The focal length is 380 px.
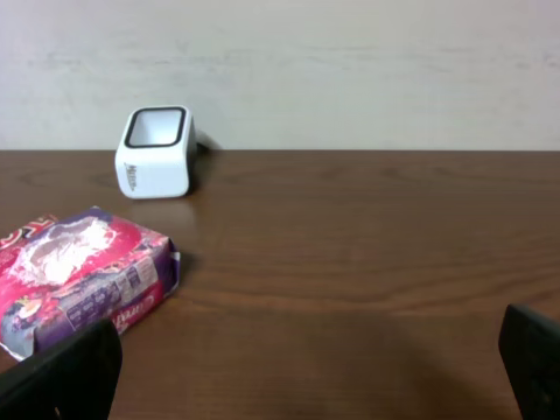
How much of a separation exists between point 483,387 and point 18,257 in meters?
0.359

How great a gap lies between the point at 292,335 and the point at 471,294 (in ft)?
0.539

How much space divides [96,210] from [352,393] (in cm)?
27.7

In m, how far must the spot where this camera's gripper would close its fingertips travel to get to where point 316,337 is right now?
0.214

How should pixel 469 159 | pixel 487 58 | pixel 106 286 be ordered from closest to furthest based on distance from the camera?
pixel 106 286, pixel 487 58, pixel 469 159

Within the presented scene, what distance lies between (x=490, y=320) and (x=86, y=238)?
339 millimetres

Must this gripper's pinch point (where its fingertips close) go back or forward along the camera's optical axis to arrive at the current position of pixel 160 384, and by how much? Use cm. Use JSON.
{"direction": "forward", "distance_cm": 17.6}

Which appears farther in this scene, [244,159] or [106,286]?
[244,159]

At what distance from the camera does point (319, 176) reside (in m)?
0.530

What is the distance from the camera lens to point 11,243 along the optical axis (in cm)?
32.5

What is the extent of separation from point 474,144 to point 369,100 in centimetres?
18.4

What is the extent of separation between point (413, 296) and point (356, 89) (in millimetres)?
339

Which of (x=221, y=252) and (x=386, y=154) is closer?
(x=221, y=252)

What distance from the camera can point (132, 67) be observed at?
1.880 ft

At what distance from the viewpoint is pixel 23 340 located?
0.836ft

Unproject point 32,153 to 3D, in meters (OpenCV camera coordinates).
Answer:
(-0.409, -0.094, 0.646)

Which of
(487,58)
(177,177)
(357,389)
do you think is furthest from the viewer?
(487,58)

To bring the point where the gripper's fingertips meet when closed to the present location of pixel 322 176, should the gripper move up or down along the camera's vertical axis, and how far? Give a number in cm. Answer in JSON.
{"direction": "up", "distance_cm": 8.1}

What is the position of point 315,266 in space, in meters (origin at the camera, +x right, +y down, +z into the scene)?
(0.035, 0.055, 0.369)

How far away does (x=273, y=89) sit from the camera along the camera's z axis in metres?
0.564

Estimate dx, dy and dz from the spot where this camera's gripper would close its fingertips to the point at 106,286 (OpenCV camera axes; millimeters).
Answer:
(-130, 21, 186)

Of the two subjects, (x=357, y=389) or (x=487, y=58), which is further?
(x=487, y=58)

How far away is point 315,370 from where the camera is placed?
0.895ft

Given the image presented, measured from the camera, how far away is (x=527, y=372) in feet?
0.266

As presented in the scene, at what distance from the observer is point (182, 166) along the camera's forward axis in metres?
0.468

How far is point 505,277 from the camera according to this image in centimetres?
34.2

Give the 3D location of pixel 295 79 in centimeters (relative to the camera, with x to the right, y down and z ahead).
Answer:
(2.4, -19.1, 55.4)
